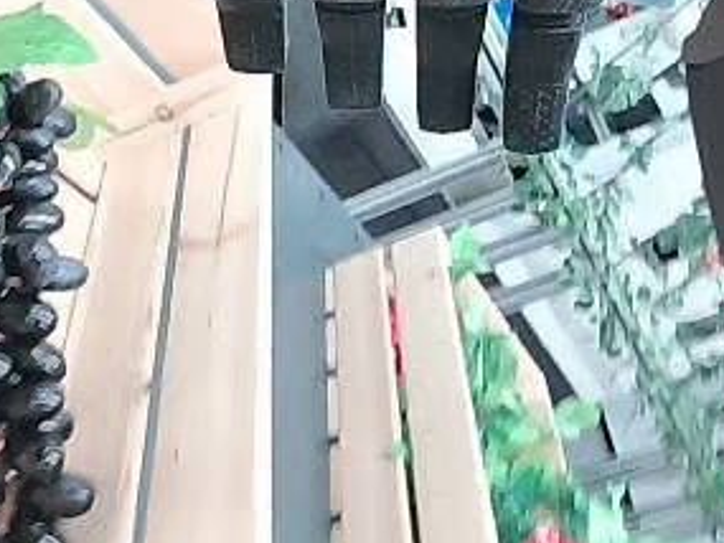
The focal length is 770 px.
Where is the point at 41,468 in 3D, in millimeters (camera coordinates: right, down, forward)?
(-135, 81, 344)

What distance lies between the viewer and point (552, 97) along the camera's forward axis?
0.170m

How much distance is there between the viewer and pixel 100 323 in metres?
0.446

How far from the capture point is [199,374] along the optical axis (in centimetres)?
39.9

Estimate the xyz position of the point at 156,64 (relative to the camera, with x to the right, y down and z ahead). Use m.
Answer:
(-0.132, -0.134, 0.484)

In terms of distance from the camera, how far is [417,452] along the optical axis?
2.202 ft

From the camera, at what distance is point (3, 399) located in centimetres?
33.8

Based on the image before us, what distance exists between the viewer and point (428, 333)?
0.730 meters

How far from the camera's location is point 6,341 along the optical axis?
342 millimetres

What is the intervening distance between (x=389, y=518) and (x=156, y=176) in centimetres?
33.7

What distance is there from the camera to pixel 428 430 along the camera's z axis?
2.216 feet

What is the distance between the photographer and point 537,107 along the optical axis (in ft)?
0.572

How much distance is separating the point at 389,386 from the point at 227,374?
34.4 cm

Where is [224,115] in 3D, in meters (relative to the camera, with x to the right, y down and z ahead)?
(-0.090, -0.104, 0.497)
